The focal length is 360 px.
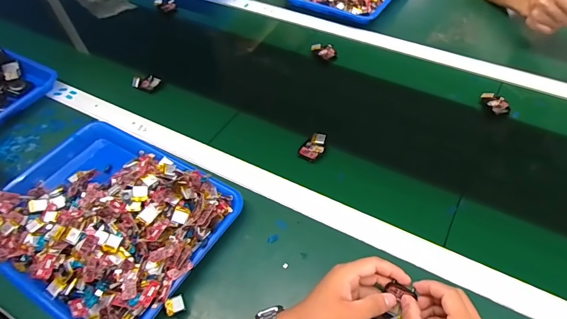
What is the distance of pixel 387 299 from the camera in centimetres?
37.2

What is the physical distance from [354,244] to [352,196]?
0.146m

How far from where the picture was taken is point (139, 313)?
0.428 m

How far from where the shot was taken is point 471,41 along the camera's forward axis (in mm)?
747

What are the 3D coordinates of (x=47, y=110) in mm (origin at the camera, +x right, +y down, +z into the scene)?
(-431, -87, 706)

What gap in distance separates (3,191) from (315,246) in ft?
1.516

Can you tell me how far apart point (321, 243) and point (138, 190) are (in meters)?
0.262

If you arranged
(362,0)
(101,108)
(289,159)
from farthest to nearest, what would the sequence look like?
1. (362,0)
2. (101,108)
3. (289,159)

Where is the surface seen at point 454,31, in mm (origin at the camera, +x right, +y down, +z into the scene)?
(379, -281, 771)

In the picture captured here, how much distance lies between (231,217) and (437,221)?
0.353 metres

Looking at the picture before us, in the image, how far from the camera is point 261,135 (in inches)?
23.73

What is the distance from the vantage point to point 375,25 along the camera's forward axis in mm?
843

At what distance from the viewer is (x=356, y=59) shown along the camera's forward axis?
73.6 centimetres

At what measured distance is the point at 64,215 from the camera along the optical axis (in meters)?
0.513

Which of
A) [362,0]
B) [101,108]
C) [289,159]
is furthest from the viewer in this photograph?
[362,0]

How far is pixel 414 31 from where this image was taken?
0.800 m

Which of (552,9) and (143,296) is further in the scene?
(552,9)

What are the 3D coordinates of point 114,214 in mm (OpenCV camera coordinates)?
(-219, 74, 487)

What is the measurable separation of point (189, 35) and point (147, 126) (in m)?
0.327

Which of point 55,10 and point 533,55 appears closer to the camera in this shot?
point 533,55

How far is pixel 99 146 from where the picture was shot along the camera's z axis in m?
0.644

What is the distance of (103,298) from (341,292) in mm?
280
